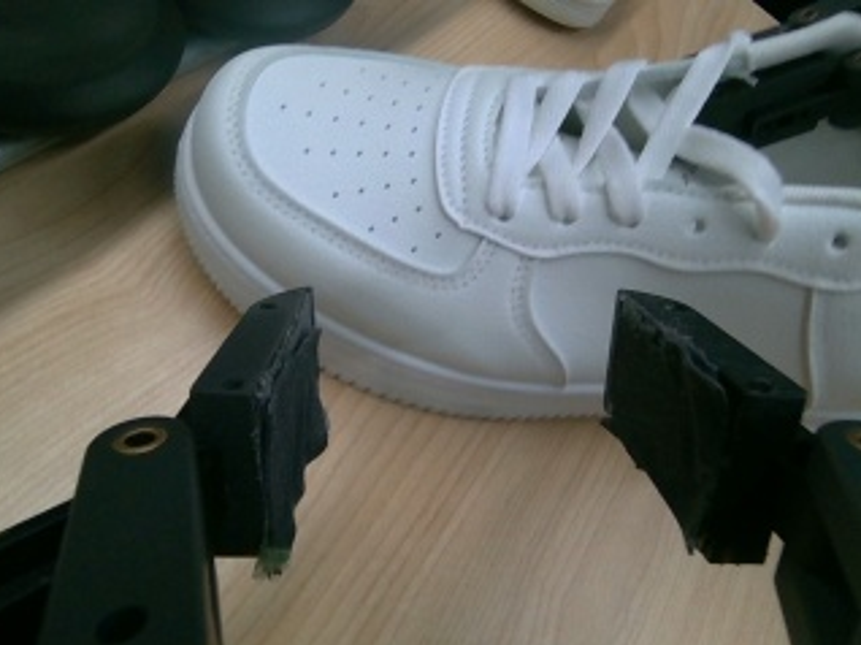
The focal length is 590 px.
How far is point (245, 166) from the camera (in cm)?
16.4
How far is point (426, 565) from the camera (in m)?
0.178
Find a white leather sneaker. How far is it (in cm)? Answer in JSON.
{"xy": [388, 180], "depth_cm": 16.4}
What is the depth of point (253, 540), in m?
0.077
